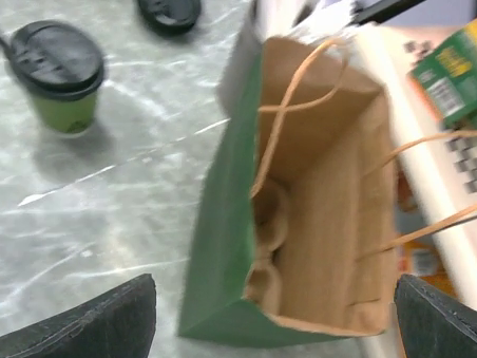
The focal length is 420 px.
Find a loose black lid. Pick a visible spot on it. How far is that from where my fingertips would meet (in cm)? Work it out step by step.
Where the fingertips would meet: pixel (275, 283), depth ≈ 14.9 cm
Loose black lid: pixel (169, 4), depth ≈ 59.1 cm
Ahead = object depth − fingertip depth = 59.1 − 14.9 = 44.2 cm
Right of the fingertips ≈ -16.9 cm
Down from the fingertips ≈ -34.4 cm
Distance = √(ahead² + right² + down²) = √(44.2² + (-16.9)² + (-34.4)²) = 58.5 cm
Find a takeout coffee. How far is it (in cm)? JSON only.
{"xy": [59, 87], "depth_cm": 40.6}
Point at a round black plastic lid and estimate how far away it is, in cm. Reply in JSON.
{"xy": [56, 55], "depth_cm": 41.4}
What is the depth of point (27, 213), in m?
0.467
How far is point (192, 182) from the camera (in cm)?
55.6
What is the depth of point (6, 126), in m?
0.486
